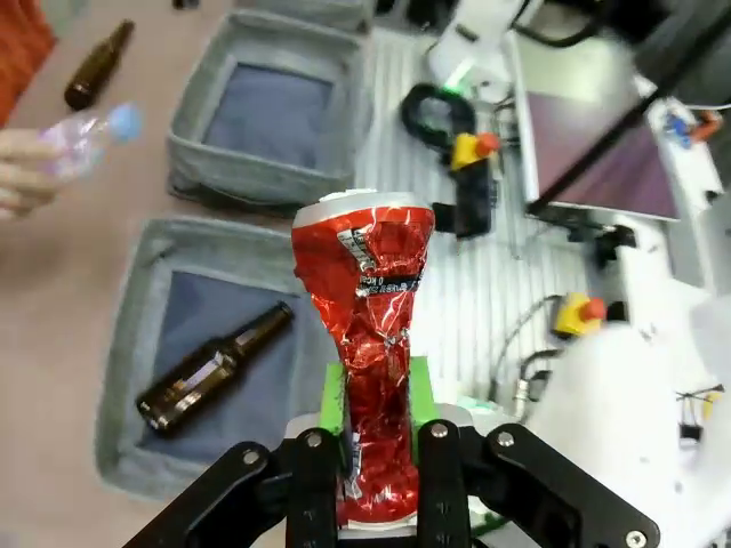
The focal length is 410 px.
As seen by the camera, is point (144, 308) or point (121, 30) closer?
point (144, 308)

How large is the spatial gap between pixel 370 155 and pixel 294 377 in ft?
1.528

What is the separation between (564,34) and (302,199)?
2.519 meters

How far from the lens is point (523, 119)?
82.9 cm

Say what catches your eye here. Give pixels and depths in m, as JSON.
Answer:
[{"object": "squashed red can", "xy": [371, 330], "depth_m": 0.138}]

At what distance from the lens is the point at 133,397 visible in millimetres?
390

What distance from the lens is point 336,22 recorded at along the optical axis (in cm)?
61.3

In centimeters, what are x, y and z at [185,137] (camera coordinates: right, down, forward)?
(-22.8, -18.0, 46.7)

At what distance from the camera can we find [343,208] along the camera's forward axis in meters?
0.129

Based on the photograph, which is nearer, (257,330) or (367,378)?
(367,378)

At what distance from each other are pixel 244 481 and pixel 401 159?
0.739m

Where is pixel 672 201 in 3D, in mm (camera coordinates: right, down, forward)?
(656, -170, 705)

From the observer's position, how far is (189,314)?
0.441 metres

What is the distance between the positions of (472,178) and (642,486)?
0.556 meters

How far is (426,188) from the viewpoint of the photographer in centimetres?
75.7

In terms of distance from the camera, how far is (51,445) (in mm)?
352

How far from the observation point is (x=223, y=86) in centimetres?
53.8

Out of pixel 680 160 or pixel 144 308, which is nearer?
pixel 144 308
